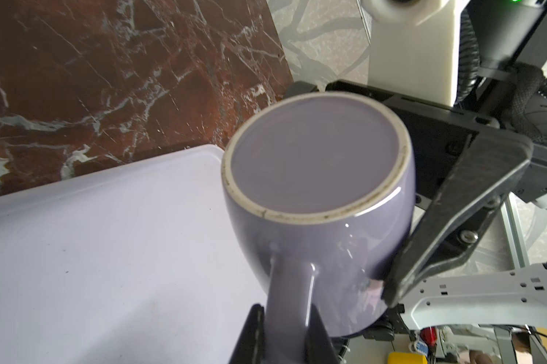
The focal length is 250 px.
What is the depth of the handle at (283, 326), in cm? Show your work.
Real size ≈ 1.3 cm
Opposite edges: (263, 325), (307, 329)
Apparent size = sqrt((307 - 263)^2 + (329 - 325)^2) = 44 px
Depth = focal length * real size / apparent size = 250 * 1.3 / 44 = 7.4 cm
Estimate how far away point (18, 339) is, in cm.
15.4
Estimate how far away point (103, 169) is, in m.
0.219
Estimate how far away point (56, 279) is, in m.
0.174
